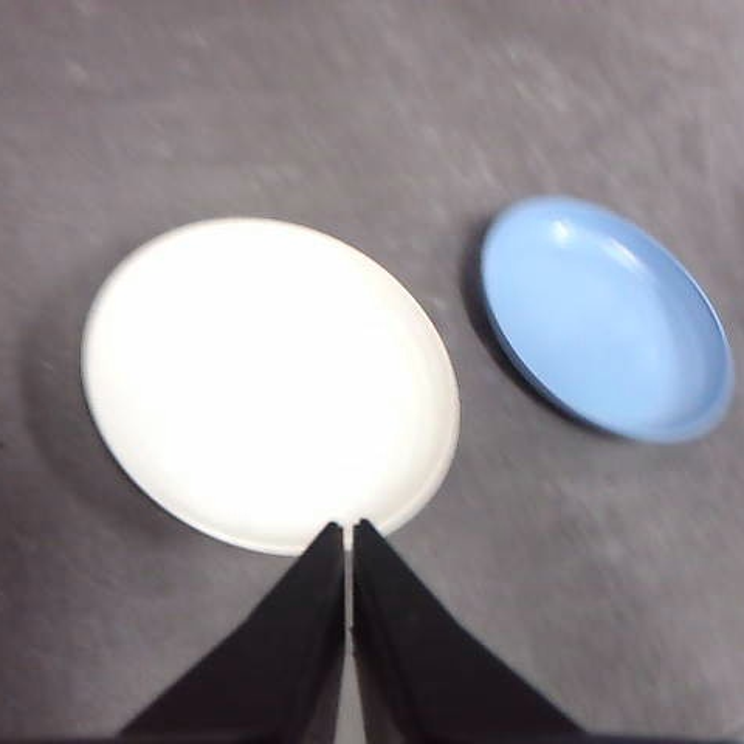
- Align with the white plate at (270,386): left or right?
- From what I can see, left.
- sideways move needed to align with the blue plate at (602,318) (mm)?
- 184 mm to the right, approximately.
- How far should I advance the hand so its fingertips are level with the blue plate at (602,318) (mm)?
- About 394 mm.
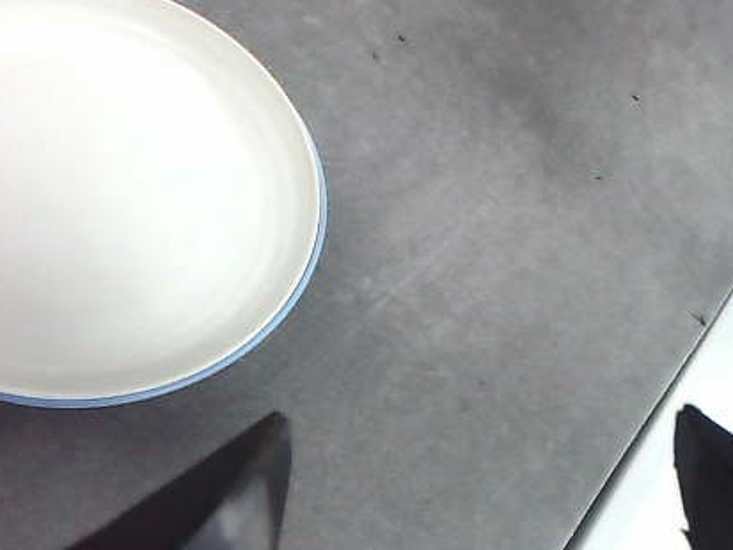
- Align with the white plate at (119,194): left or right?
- From what I can see, left.
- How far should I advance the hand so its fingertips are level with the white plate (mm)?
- About 236 mm.
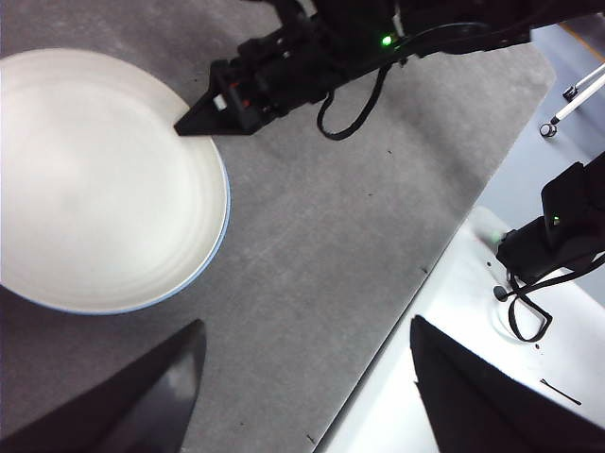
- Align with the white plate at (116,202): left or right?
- From what I can see, left.
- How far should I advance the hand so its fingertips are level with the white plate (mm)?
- About 210 mm.
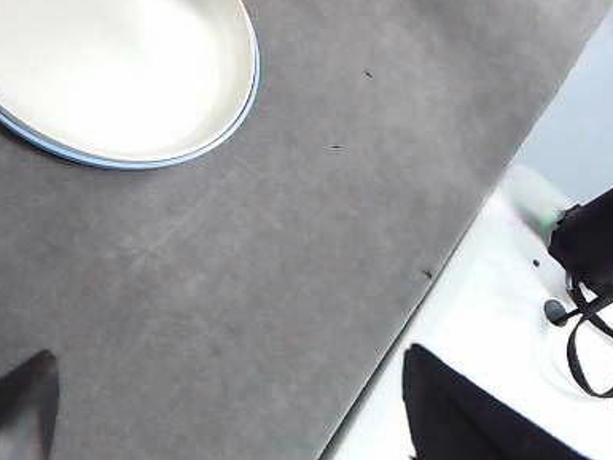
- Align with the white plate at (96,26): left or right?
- From what I can see, left.
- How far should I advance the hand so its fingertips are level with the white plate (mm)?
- About 372 mm.
